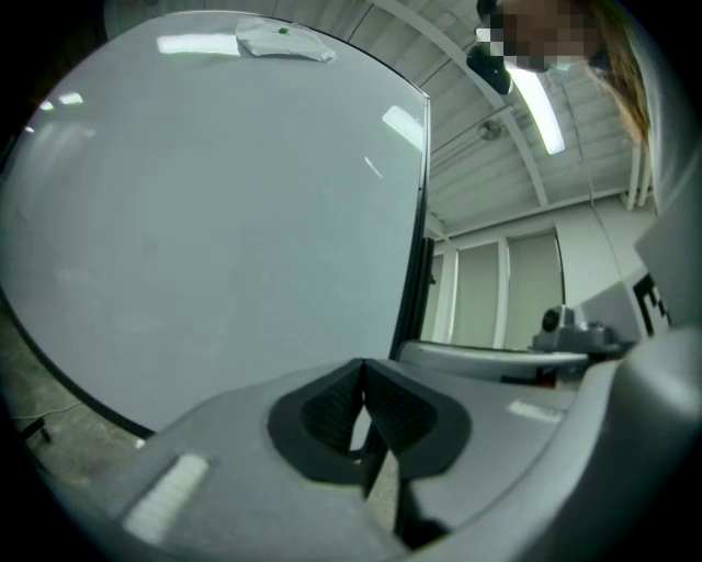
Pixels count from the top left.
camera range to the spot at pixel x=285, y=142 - 13.2cm
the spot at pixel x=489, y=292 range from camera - 193.0cm
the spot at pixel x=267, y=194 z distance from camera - 12.3cm
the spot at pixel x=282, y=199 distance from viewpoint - 13.0cm
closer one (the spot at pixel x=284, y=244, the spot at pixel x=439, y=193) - the spot at pixel x=284, y=244
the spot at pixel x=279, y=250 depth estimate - 12.6cm
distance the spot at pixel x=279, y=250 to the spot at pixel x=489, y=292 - 265.4cm
